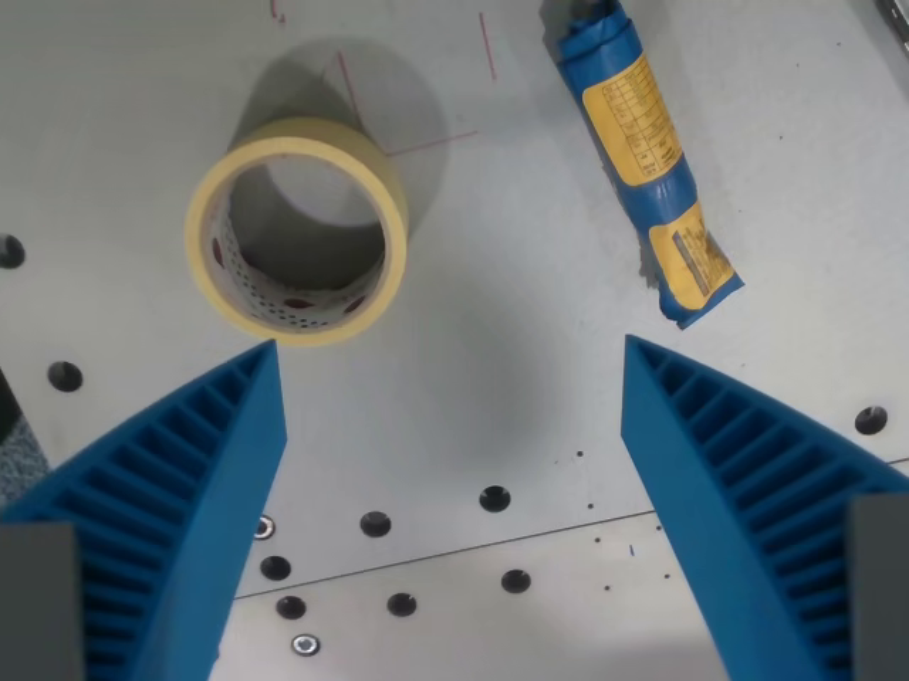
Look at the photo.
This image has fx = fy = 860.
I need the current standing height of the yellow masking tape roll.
0.053 metres
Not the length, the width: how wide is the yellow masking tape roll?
0.095 metres
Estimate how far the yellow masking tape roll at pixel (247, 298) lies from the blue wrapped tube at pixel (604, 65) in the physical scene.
0.188 metres
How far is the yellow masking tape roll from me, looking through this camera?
0.397 metres
